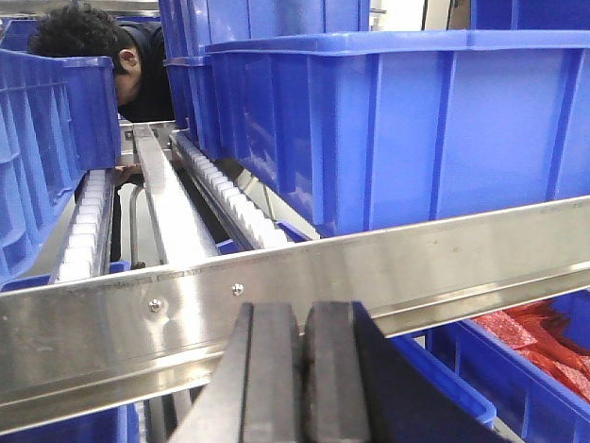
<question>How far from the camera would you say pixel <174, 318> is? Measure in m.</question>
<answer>0.324</answer>
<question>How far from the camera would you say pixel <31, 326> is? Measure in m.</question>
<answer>0.292</answer>
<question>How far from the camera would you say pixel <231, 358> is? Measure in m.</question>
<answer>0.093</answer>
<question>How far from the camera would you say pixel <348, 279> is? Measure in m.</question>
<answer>0.365</answer>
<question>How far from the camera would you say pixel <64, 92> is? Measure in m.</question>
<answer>0.650</answer>
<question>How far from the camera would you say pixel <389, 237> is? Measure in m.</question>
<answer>0.366</answer>
